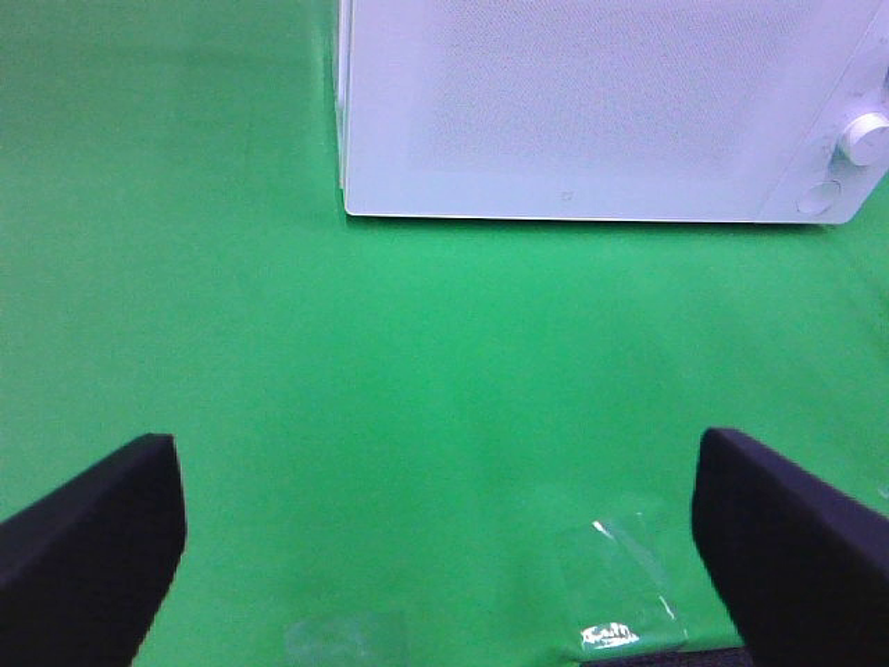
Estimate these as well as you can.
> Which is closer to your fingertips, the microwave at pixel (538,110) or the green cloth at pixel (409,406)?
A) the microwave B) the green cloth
B)
